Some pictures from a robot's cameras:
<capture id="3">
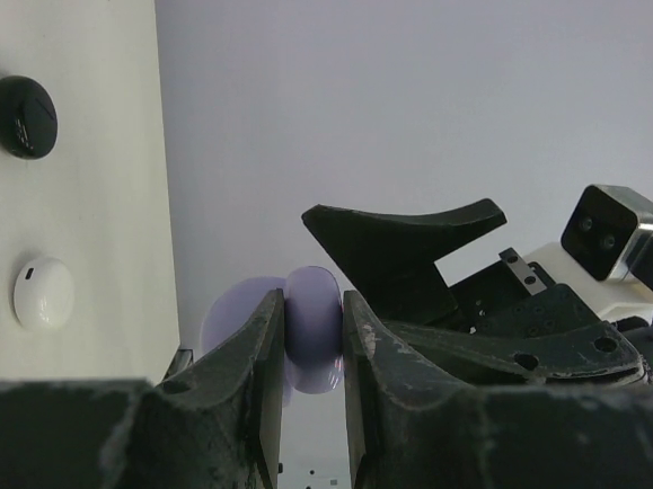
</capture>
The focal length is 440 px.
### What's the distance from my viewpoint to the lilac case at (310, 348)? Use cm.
14.3

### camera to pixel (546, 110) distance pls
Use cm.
75.1

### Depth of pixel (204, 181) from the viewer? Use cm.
71.8

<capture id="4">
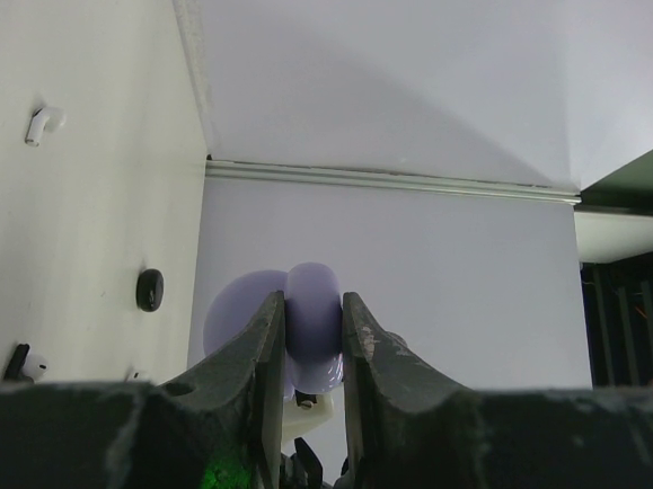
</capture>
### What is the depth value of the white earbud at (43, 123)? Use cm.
24.9

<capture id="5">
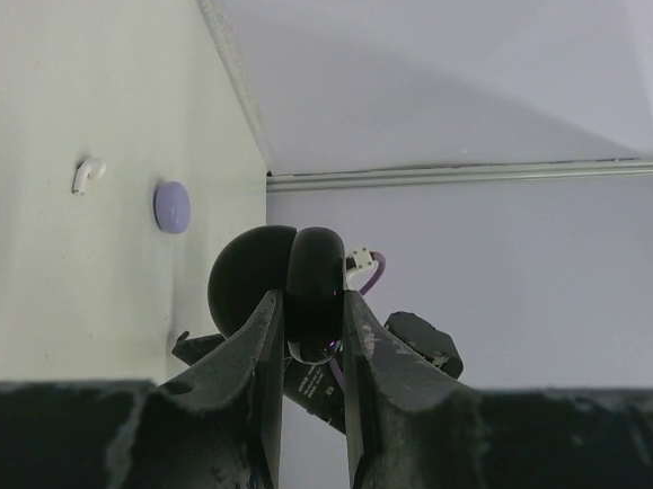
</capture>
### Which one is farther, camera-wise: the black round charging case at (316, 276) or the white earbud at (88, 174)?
white earbud

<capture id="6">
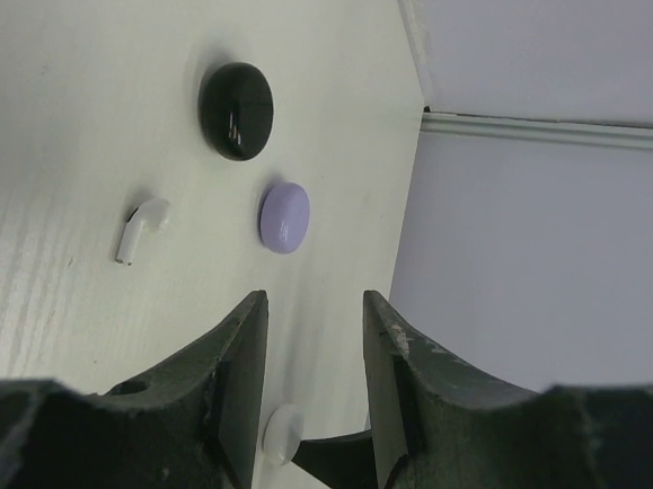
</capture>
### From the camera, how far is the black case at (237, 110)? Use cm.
20.9

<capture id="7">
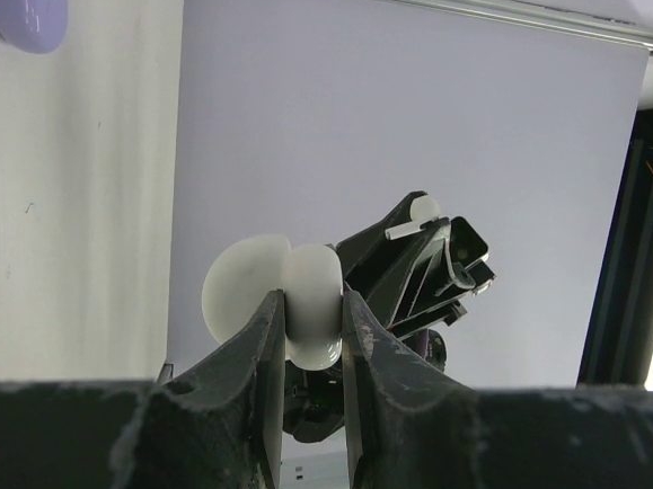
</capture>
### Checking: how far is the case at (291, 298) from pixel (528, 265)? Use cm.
92.9

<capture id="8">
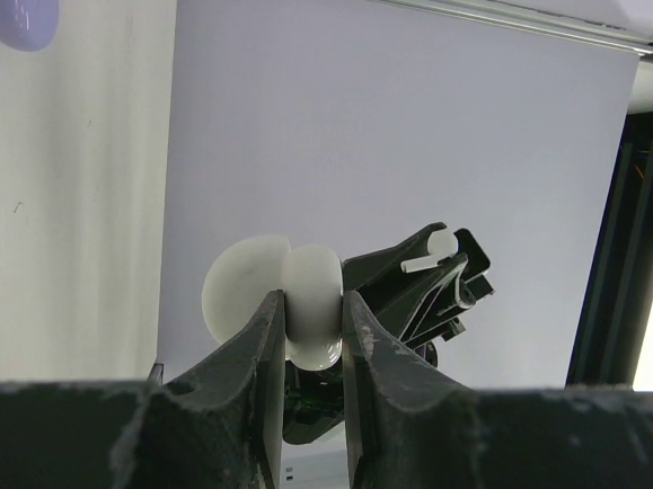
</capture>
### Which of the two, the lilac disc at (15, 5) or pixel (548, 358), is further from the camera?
pixel (548, 358)

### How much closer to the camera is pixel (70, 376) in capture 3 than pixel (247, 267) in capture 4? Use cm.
62.6

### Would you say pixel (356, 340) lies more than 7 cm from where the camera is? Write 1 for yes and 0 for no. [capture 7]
1

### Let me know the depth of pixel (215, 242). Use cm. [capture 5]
58.1

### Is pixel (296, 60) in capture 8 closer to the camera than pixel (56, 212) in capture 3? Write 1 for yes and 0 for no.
0

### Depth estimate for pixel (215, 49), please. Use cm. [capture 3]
67.2

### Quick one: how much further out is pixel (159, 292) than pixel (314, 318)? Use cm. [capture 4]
36.5

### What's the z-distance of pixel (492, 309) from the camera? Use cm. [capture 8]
96.8

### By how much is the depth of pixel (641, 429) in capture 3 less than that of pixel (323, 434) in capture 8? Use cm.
35.3

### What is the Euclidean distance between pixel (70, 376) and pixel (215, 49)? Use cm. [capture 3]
52.7

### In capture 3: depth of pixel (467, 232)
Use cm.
26.2

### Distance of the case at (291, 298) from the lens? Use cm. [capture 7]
13.8

